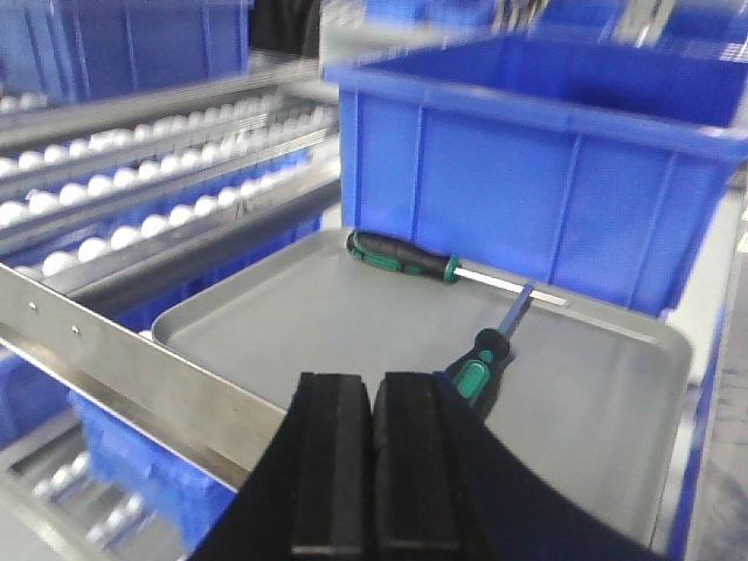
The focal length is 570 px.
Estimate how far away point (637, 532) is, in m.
0.30
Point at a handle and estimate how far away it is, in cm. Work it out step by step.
Pixel: (386, 251)
Opposite edges: (346, 242), (454, 269)
Span in the image = √((454 - 346)² + (269 - 242)²) = 111 px
Actual span ≈ 10.8 cm
Distance = focal length · actual span / span in the image = 570 · 10.8 / 111 = 55.5 cm
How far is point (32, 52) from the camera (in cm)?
101.4
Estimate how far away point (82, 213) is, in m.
0.69
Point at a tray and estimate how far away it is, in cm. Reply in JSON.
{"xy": [588, 408], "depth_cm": 38.5}
